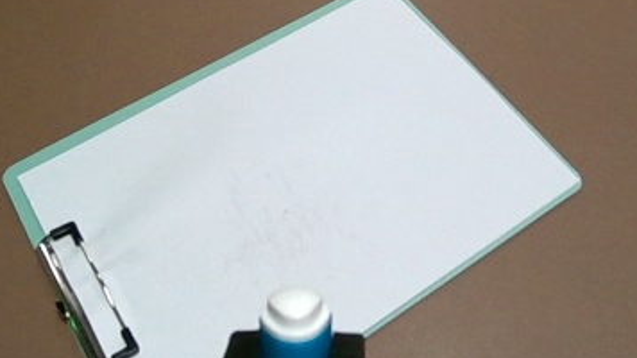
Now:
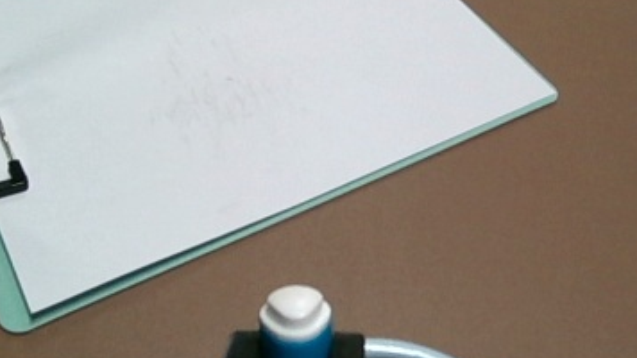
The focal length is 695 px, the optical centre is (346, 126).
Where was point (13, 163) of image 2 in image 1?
[124, 331]
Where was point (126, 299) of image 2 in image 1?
out of view
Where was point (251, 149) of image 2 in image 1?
[312, 285]
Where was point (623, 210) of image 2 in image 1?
out of view
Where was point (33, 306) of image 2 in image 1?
out of view
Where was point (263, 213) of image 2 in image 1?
hidden
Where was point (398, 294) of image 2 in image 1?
out of view
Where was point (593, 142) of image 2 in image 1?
[614, 231]
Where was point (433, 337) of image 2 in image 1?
out of view
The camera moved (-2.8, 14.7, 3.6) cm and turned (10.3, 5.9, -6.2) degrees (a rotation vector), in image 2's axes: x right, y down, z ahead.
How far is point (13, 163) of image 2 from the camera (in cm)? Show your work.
In image 1: (124, 331)
Lens distortion: small
Without the rotation = (124, 331) rotated by (-10.3, -5.9, 6.2) degrees = (-9, 455)
Disparity in y = 455 - 163 = 292 px
Pixels from centre = 455 - 126 = 329 px
Depth = (focal length * move down - pixels from centre * move ahead) / disparity = (695 * 14.7 - 329 * 3.6) / 292 = (10216.5 - 1184.4) / 292 = 9032.1 / 292 = 30.9 cm
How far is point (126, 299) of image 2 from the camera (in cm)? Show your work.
In image 1: out of view, so can't triangulate
Estimated depth ~ 28.2 cm
